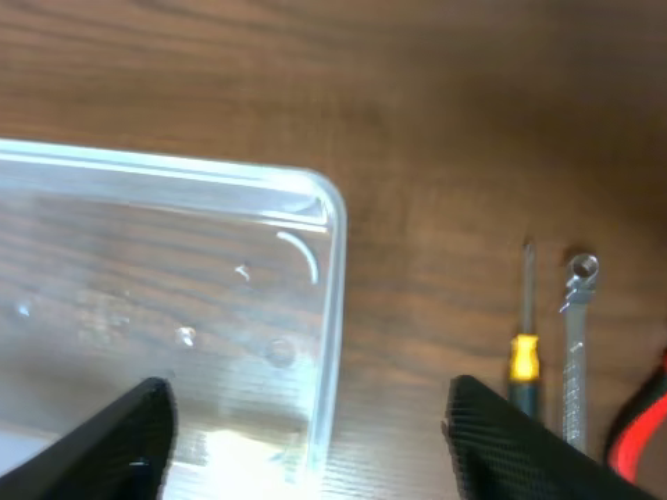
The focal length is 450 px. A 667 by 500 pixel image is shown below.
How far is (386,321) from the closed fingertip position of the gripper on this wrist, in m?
0.178

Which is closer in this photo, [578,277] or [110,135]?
[578,277]

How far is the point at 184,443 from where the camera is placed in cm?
27.5

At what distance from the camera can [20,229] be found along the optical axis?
11.64 inches

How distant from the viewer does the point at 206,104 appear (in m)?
0.289

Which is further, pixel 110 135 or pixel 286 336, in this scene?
pixel 110 135

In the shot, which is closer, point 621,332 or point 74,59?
point 621,332

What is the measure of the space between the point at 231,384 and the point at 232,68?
201 millimetres

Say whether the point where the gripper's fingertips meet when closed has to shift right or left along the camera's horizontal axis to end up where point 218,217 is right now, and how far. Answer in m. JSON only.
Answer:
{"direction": "left", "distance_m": 0.066}

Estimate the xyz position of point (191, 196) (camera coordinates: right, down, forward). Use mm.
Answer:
(-91, -34, 283)

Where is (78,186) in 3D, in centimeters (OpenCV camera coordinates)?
(-17.2, -4.3, 29.2)

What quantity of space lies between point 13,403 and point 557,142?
382mm

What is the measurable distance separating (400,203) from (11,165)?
26.9cm

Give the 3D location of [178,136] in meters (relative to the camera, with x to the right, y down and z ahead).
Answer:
(-0.102, -0.074, 0.289)

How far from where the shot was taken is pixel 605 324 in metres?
0.257

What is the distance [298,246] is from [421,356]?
0.097 m

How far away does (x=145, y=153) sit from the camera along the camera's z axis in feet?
0.954

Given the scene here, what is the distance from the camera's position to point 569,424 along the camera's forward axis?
0.836 ft

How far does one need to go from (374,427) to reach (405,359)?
1.72 inches

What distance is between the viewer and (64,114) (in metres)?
0.298

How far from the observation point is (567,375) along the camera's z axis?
25.7 centimetres

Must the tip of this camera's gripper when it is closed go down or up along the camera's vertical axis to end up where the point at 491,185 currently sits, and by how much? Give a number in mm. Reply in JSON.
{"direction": "up", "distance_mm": 72}

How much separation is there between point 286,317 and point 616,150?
0.211 m

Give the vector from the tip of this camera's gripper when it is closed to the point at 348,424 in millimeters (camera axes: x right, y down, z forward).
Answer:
(15, 68, 172)

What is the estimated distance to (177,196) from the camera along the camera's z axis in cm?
28.5
